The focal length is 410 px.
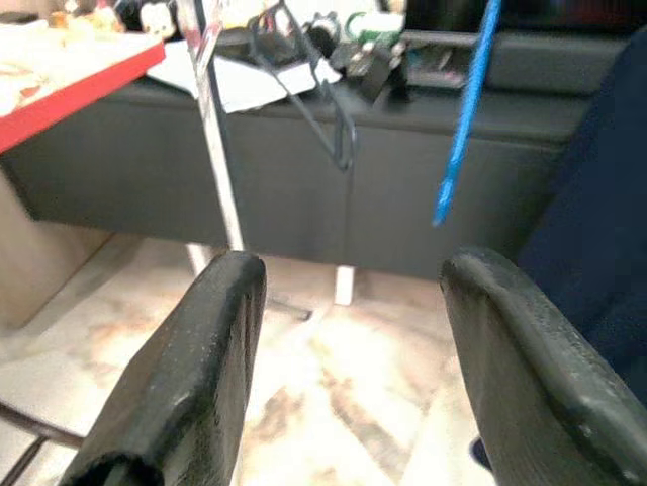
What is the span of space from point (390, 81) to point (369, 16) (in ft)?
0.824

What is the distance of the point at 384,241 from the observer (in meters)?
0.845

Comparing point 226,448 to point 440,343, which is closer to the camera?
point 226,448

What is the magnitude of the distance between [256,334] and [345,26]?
0.990 metres

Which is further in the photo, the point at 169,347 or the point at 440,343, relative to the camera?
the point at 440,343

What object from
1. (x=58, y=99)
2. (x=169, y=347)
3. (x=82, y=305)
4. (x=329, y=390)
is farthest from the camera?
(x=82, y=305)

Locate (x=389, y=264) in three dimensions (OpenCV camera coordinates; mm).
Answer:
(134, 49, 882)

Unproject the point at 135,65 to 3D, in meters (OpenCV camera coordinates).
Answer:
(-0.205, -0.189, 0.441)

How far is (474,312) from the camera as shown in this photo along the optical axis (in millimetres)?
82

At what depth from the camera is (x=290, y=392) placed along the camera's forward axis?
3.098 feet

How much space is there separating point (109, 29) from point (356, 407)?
1.019m

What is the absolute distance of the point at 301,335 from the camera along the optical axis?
1.064 metres

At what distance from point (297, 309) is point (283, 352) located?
127mm

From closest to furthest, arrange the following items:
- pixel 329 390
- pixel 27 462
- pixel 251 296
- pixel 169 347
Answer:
pixel 169 347
pixel 251 296
pixel 27 462
pixel 329 390

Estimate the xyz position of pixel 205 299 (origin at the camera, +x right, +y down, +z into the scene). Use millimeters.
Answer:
(-21, 10, 72)

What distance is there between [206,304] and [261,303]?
2.8 cm

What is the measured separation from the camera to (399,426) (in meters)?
0.875

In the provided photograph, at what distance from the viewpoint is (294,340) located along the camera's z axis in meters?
1.051

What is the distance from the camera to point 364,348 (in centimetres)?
102.4

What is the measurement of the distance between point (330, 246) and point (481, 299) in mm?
805

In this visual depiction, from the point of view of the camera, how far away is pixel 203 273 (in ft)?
0.271

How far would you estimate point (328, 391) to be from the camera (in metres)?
0.943

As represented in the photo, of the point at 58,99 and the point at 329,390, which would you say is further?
the point at 329,390
